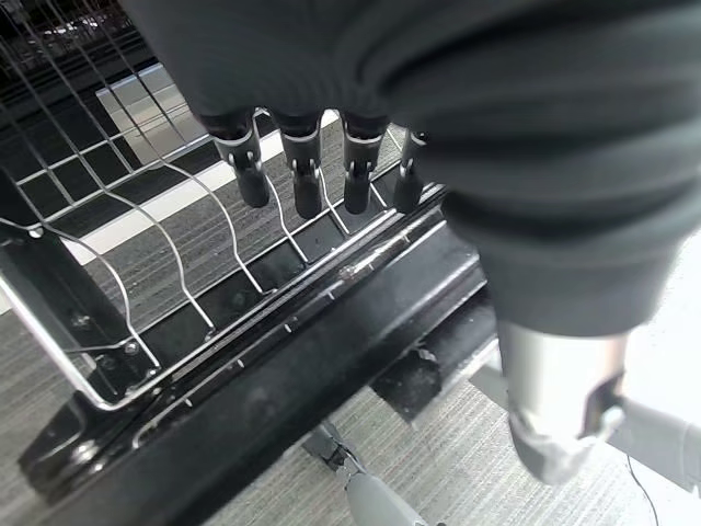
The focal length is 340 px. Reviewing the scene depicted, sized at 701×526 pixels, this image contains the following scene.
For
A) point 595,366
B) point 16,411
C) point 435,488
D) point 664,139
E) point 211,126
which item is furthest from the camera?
point 435,488

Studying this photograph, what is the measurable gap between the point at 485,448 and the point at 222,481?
2.653 feet

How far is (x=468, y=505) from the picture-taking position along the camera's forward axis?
29.15 inches

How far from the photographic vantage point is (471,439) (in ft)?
2.500

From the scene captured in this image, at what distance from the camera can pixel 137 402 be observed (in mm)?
146

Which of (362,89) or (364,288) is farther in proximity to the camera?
(364,288)

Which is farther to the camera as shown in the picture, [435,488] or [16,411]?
[435,488]

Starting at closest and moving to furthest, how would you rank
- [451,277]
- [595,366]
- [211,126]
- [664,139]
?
[664,139]
[595,366]
[211,126]
[451,277]

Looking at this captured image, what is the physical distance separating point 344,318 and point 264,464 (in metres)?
0.052

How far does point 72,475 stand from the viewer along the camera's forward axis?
0.114 metres

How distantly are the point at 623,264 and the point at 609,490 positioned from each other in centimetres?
110.6

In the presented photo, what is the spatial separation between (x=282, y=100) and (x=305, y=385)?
0.083 metres

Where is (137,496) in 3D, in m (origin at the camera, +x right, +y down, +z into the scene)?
(-0.064, 0.064, 0.099)

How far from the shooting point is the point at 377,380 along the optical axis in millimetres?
127

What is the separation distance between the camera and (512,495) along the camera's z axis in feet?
2.520

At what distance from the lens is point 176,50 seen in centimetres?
6.5

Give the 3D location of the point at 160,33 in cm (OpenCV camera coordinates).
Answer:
(-3.5, -4.4, 6.1)

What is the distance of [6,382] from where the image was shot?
1.793 ft

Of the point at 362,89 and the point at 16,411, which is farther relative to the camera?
the point at 16,411

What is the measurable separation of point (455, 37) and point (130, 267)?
711mm

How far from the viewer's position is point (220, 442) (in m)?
0.105

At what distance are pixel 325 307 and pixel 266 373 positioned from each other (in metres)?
0.029

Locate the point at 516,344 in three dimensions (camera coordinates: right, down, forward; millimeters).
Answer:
(35, 14, 74)
